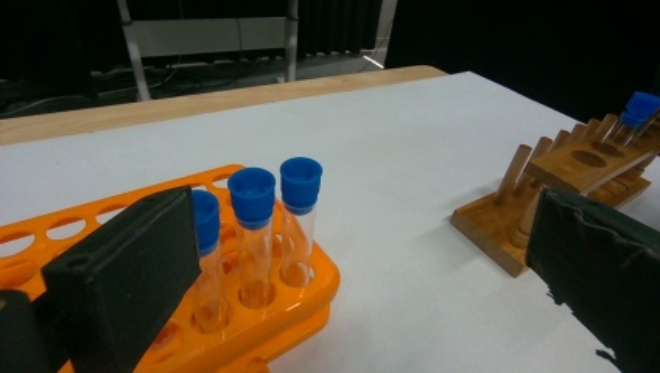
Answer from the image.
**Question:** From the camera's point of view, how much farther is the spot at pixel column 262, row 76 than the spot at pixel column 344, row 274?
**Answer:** About 183.4cm.

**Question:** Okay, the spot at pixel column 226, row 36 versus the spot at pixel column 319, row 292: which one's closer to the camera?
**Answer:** Should be the spot at pixel column 319, row 292.

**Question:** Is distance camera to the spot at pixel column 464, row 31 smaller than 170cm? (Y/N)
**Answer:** Y

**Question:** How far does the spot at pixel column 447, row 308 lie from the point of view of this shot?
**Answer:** It's roughly 22.4cm from the lens.

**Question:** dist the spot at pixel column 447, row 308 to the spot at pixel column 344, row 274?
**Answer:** Looks like 7.2cm.

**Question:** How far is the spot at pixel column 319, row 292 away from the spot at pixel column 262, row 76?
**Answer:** About 207.8cm.

